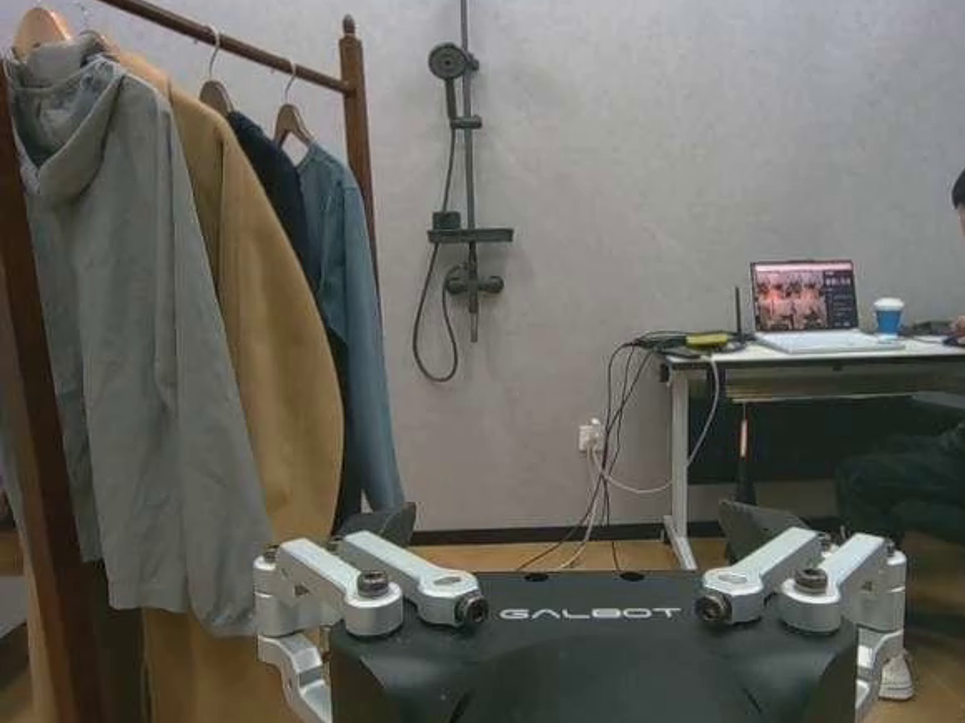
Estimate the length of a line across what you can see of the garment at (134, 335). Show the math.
Real span ≈ 66.7 cm
Edges: (75, 38), (189, 607)
Span in the image = √((189 - 75)² + (607 - 38)²) = 580 px
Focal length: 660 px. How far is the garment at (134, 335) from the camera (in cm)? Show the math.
Distance = focal length × real span / span in the image = 660 × 66.7 / 580 = 75.9 cm
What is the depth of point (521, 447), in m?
2.35
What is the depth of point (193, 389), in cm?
73.4
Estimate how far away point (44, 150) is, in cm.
77.0
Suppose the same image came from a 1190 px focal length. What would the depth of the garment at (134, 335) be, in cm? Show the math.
Distance = focal length × real span / span in the image = 1190 × 66.7 / 580 = 136.8 cm
